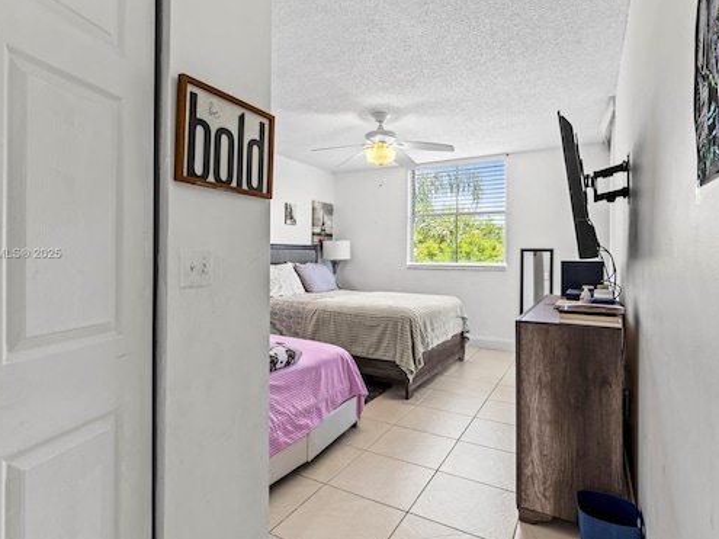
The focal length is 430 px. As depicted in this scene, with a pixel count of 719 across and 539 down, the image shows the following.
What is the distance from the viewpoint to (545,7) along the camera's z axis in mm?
2258

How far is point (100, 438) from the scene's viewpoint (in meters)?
1.08

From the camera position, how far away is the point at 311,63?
290 centimetres

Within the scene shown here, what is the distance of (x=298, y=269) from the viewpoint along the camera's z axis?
17.1ft

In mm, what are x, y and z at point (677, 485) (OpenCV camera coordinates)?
(741, 505, 1062)

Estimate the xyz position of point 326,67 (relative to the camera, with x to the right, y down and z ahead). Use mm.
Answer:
(-239, -1419, 2960)

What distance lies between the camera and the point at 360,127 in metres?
4.34

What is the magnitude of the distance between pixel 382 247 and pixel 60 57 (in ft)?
17.7

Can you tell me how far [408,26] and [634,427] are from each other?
2.41m

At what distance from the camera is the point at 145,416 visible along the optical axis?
47.6 inches

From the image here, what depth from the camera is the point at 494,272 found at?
5.53m

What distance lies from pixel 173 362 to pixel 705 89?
1.39 meters

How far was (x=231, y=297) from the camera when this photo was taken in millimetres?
1451

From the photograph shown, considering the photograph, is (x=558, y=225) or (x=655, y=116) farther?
(x=558, y=225)

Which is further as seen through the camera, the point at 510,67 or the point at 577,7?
the point at 510,67

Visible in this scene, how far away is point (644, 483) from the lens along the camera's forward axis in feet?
5.58

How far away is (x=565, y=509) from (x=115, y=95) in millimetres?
2315

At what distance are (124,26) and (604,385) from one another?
2163mm

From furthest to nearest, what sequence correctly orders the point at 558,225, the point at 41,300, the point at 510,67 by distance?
the point at 558,225
the point at 510,67
the point at 41,300

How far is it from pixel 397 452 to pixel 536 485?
0.92 m

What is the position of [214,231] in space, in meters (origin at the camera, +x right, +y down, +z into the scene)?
(-0.47, -0.12, 1.37)

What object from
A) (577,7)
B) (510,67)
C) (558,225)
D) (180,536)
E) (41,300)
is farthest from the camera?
(558,225)

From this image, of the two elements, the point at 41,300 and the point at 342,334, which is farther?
the point at 342,334
